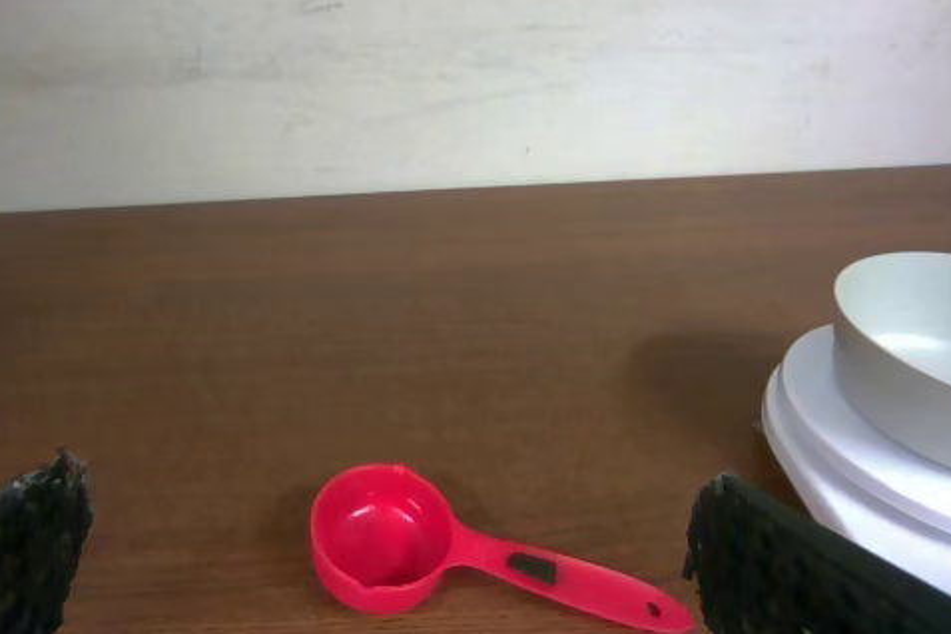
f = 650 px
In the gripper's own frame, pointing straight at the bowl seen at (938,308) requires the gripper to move down.
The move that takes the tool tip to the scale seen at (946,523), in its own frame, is 0.21 m right, 0.12 m down and 0.11 m forward.
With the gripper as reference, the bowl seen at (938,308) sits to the right.
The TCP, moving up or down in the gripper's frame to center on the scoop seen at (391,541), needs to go 0.15 m down.
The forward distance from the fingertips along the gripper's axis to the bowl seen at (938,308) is 0.21 m.
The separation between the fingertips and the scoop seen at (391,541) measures 0.20 m.
